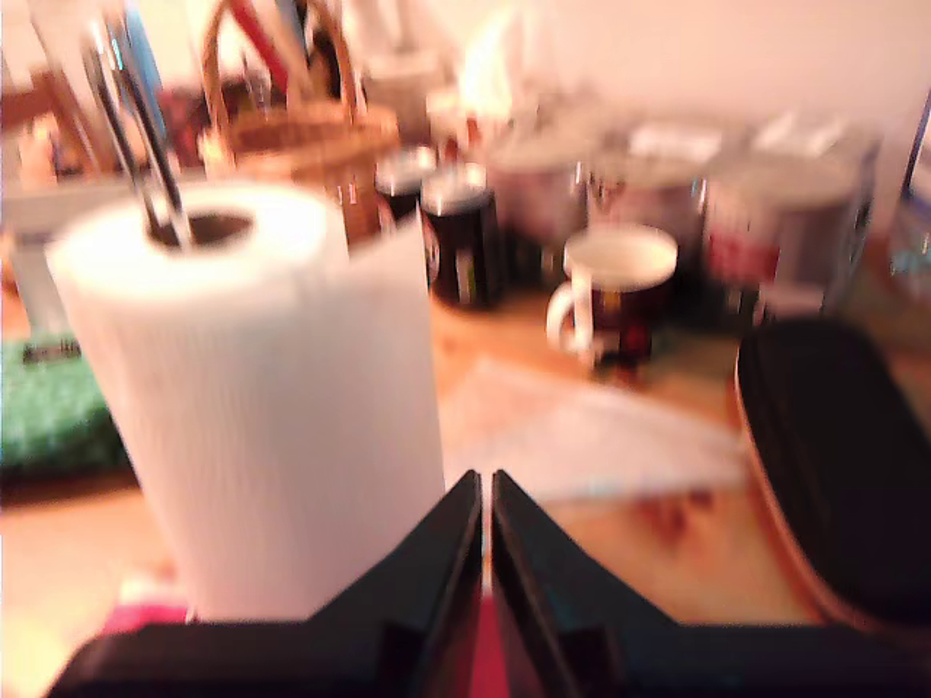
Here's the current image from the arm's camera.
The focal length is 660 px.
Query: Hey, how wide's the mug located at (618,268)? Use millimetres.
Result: 70 mm.
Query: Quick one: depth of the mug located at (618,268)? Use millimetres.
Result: 526 mm.
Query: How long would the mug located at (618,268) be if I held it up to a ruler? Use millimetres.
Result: 112 mm.
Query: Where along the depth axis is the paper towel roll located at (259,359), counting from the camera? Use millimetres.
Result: 204 mm.
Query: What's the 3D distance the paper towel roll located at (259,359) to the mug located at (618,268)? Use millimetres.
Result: 376 mm.
